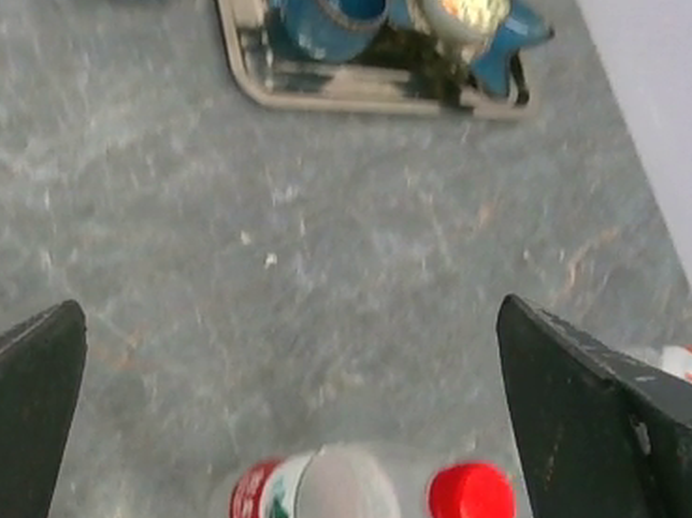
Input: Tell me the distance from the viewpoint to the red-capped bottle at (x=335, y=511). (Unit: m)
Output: 0.344 meters
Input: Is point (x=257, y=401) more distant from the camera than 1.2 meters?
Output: No
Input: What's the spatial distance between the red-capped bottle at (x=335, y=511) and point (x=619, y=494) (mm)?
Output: 262 millimeters
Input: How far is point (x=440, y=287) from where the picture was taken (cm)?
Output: 62.2 centimeters
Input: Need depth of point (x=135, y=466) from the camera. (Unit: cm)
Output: 44.6 centimeters
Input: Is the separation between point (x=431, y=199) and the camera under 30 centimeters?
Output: No
